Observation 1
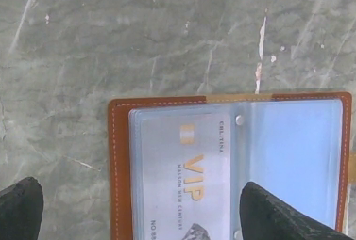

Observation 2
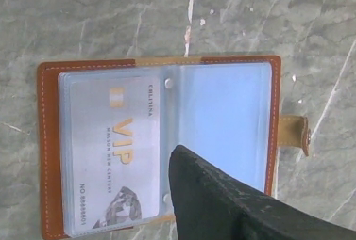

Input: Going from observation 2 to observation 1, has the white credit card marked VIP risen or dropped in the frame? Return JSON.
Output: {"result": "dropped"}
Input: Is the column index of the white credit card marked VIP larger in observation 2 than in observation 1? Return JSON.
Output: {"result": "no"}
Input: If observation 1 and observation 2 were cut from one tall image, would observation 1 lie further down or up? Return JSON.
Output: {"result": "up"}
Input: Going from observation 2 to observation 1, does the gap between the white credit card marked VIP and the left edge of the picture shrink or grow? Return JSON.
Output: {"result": "grow"}
